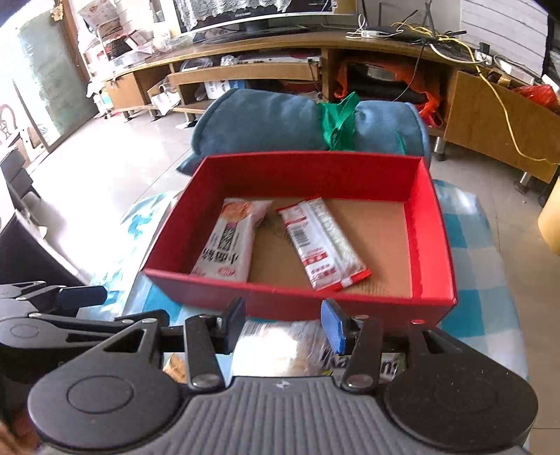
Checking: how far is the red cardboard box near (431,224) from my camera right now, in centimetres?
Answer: The depth is 23.2 cm.
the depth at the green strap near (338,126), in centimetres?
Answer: I'd say 33.8 cm.
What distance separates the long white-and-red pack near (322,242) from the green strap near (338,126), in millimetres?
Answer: Just about 175 mm.
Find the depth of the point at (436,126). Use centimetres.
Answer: The depth is 68.2 cm.
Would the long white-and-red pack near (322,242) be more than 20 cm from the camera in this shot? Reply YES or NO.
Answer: YES
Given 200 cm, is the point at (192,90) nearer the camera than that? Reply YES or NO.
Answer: YES
